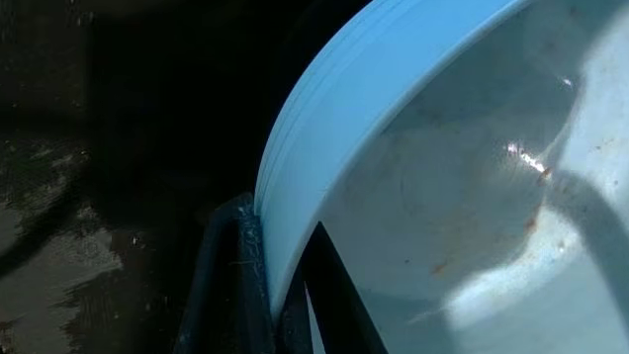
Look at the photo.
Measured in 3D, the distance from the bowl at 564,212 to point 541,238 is nine millimetres.
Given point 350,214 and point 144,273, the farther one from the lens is point 144,273.
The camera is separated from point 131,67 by one hundred seventy-seven millimetres.
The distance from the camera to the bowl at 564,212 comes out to one hundred seventy-six millimetres.
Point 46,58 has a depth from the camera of one hundred seventy-five millimetres.
